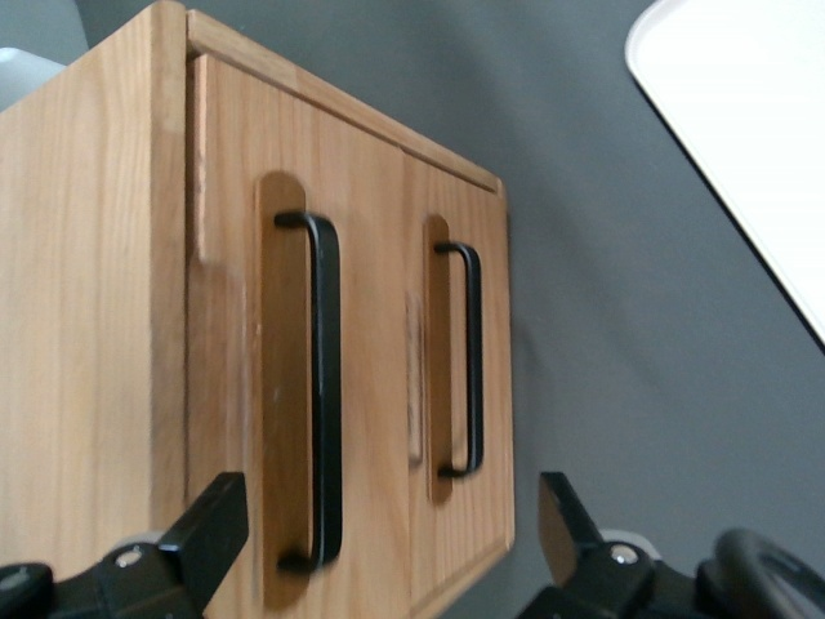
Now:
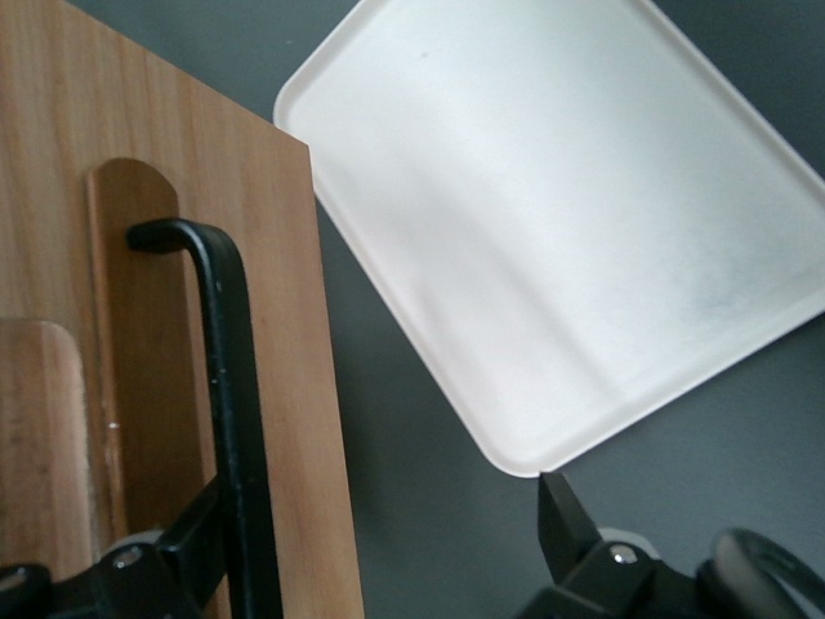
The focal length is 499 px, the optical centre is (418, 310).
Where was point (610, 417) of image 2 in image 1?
out of view
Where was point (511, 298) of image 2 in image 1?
out of view
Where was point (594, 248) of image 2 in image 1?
out of view
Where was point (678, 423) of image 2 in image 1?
out of view
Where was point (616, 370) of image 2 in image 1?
out of view
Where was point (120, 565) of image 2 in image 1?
on the gripper
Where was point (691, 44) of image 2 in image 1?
out of view
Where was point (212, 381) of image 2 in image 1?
moved
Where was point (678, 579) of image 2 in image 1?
on the gripper
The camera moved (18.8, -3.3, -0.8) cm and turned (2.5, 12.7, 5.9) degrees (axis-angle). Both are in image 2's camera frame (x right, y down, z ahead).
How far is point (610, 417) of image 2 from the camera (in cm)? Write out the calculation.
Match in image 1: out of view, so can't triangulate
Depth: about 34.0 cm
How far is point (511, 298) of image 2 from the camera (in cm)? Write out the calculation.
Match in image 1: out of view, so can't triangulate
Depth: about 36.7 cm
